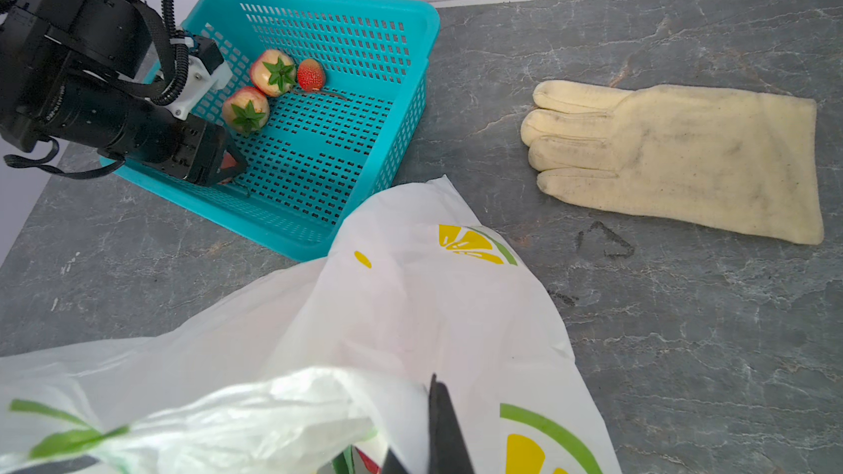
width of the beige glove in scene = 5.1 inches
the teal basket depth estimate = 17.1 inches
Euclidean the strawberry at (244, 111)–the beige glove at (697, 155) = 20.1 inches
